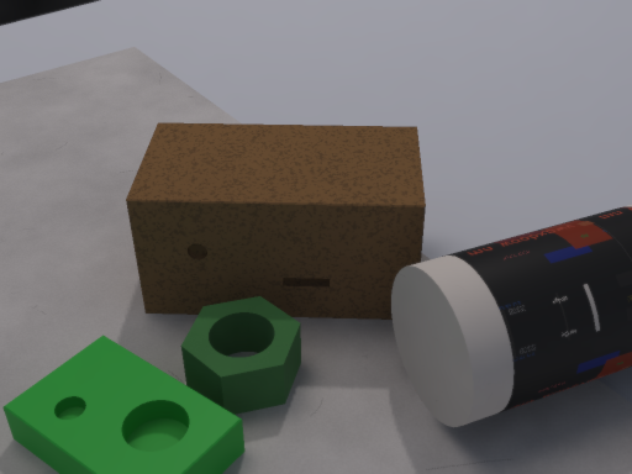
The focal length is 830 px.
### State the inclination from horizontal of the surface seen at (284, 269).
90 degrees

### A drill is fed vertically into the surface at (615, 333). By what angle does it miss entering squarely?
72 degrees

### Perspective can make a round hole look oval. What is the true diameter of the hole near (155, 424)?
0.9 in

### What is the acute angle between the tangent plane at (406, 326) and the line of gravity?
0 degrees

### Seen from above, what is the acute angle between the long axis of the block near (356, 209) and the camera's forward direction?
87 degrees

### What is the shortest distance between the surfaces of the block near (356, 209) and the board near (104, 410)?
1.2 in

